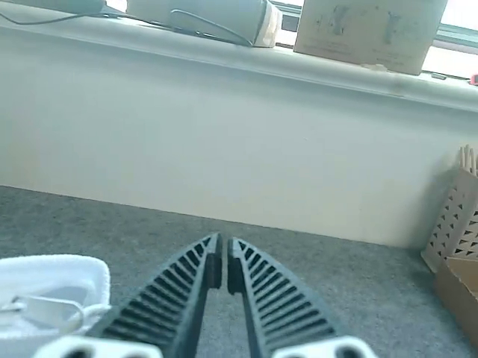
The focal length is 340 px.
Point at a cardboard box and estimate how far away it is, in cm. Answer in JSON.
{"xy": [370, 25], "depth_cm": 41.5}
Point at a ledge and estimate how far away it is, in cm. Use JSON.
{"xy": [336, 74], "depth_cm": 42.7}
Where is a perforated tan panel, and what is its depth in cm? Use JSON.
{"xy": [455, 216], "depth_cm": 46.9}
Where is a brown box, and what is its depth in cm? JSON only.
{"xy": [459, 286], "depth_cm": 41.8}
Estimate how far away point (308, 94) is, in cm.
45.9
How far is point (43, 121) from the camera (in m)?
0.486
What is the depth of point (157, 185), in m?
0.524
